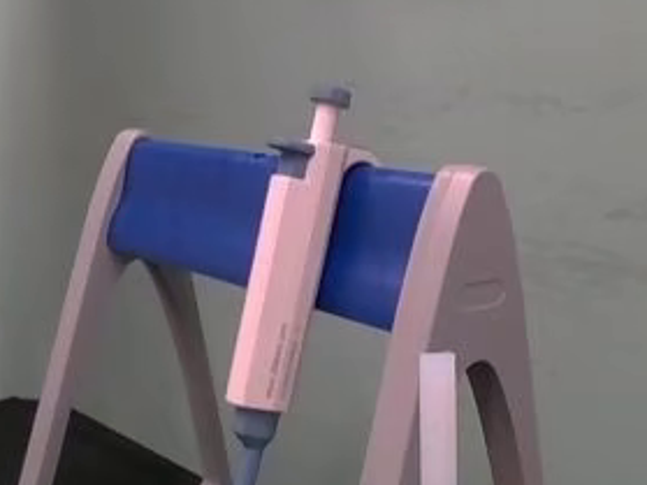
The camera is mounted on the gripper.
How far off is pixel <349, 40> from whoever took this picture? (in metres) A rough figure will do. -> 0.94 m
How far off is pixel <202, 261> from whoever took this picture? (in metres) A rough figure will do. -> 0.50 m
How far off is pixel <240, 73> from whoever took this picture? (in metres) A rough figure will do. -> 1.08 m
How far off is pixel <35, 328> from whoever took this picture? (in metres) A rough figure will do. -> 1.52 m
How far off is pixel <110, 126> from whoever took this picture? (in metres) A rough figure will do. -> 1.30 m
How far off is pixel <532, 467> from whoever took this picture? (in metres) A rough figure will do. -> 0.42 m
